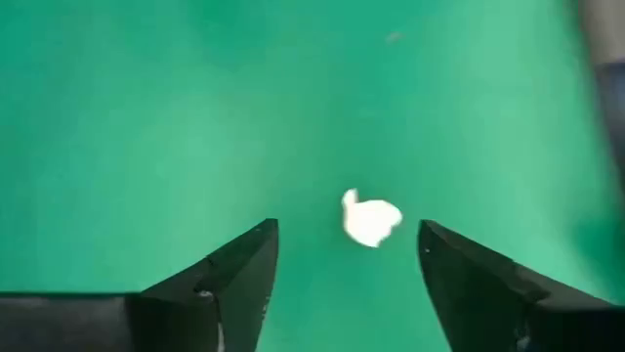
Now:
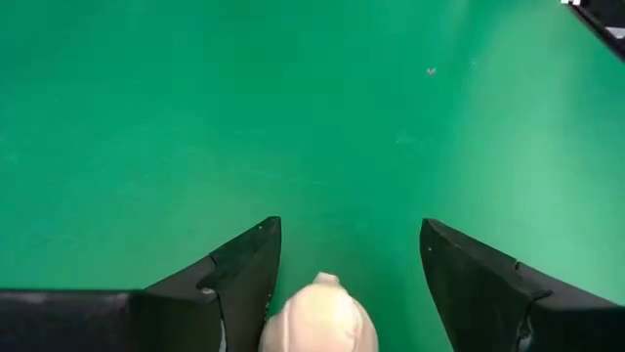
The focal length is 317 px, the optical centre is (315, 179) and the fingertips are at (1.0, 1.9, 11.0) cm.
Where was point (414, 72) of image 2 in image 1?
[376, 39]
